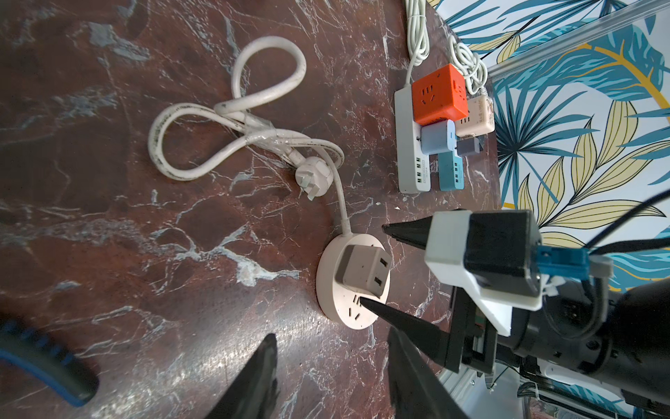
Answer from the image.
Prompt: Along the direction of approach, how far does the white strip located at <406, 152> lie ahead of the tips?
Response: 30.8 centimetres

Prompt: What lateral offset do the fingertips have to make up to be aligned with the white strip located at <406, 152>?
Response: right: 11.5 centimetres

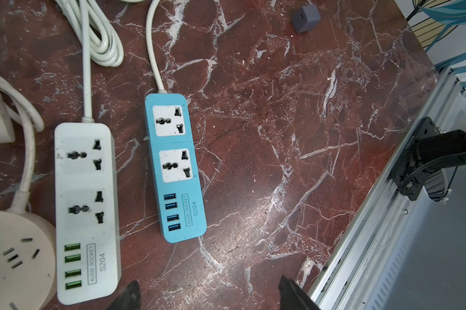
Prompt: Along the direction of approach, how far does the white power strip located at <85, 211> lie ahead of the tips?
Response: 9.3 centimetres

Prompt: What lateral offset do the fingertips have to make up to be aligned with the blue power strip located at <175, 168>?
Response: left: 4.0 centimetres

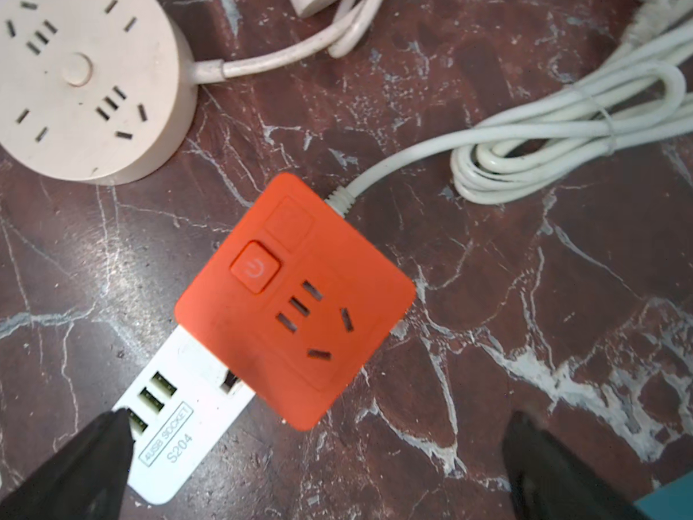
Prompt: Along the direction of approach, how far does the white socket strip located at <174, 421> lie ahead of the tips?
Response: 6.3 centimetres

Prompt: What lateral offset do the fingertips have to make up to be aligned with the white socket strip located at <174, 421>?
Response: left: 6.8 centimetres

